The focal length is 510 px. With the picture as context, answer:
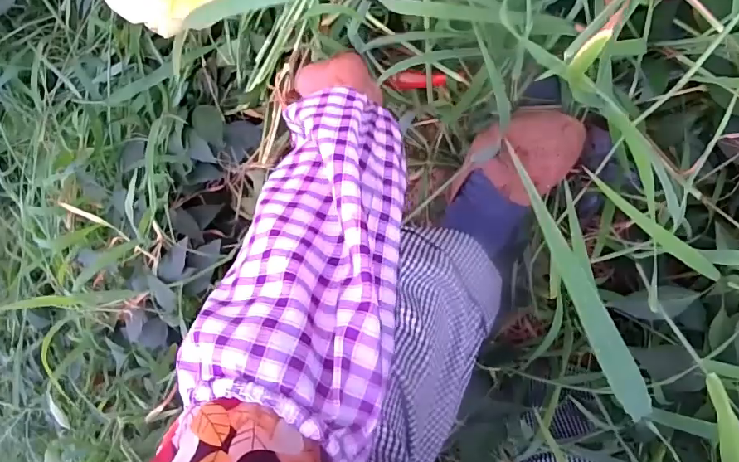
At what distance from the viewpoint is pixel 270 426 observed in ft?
0.642

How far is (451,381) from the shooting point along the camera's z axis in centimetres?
46.4

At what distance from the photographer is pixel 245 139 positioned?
24.88 inches

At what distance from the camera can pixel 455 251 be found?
1.513ft

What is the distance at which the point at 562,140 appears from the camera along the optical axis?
1.338ft
